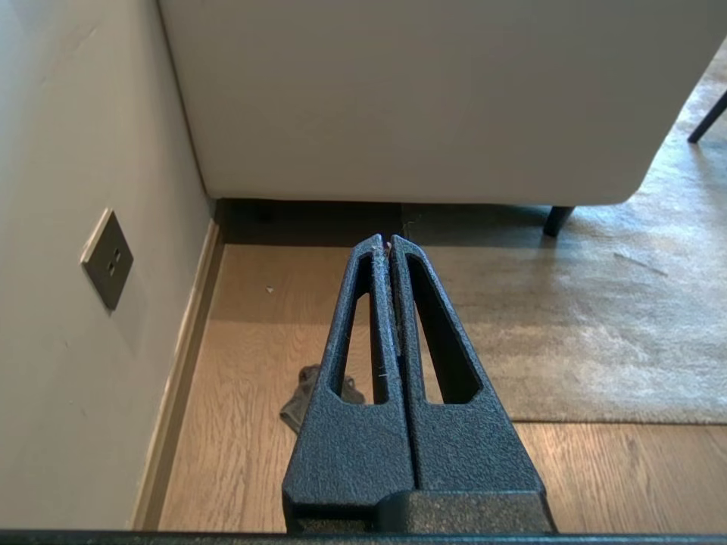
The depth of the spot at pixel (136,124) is 24.8 inches.
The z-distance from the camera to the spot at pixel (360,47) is 29.5 inches.
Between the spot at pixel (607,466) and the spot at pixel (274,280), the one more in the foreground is the spot at pixel (607,466).
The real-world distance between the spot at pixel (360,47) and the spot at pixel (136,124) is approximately 13.6 inches.
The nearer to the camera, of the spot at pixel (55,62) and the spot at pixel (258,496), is the spot at pixel (55,62).
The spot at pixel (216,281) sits 39.8 inches from the camera.
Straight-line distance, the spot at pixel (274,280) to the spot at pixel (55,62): 24.4 inches.
